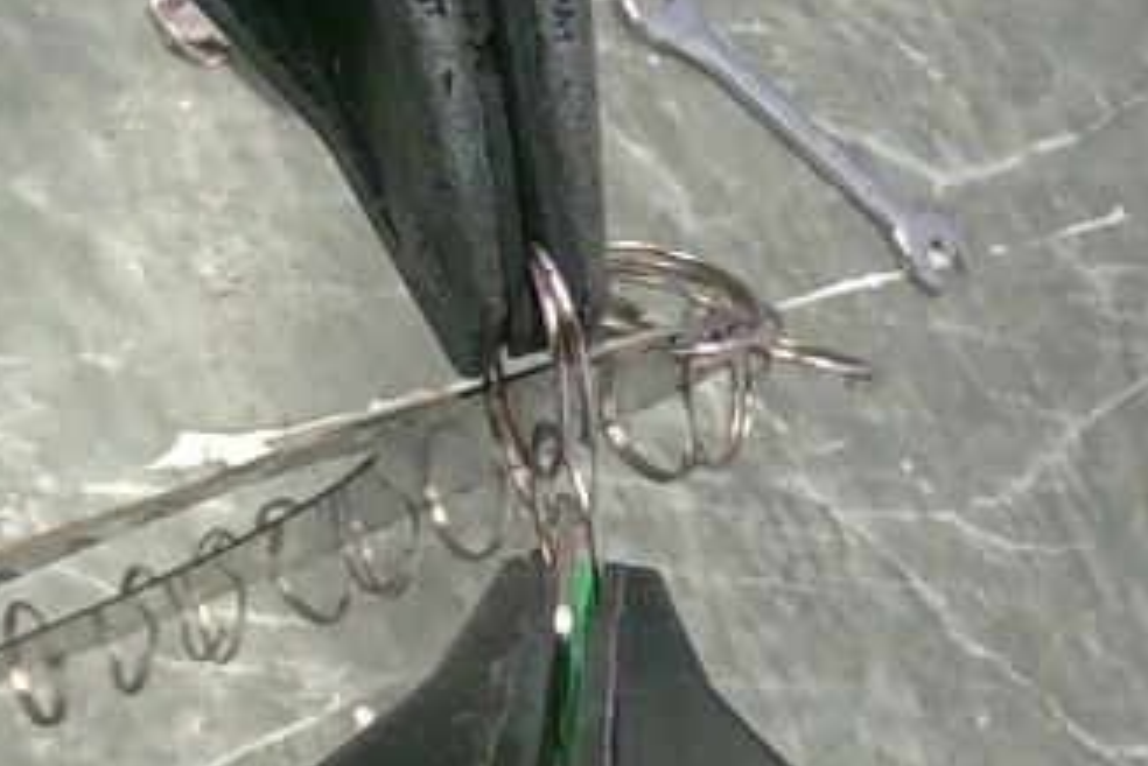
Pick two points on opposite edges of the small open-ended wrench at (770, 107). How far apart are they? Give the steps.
Actual size: about 15.9 cm
Edges: (655, 2), (957, 277)
Size in pixels = sqrt((957 - 655)^2 + (277 - 2)^2) = 408 px
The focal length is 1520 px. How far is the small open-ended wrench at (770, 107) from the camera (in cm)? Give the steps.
Depth = focal length * actual size / size in pixels = 1520 * 15.9 / 408 = 59.2 cm
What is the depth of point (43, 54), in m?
0.433
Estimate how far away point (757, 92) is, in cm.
57.4
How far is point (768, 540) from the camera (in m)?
0.508
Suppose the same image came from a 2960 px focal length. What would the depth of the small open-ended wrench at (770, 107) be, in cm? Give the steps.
Depth = focal length * actual size / size in pixels = 2960 * 15.9 / 408 = 115.4 cm
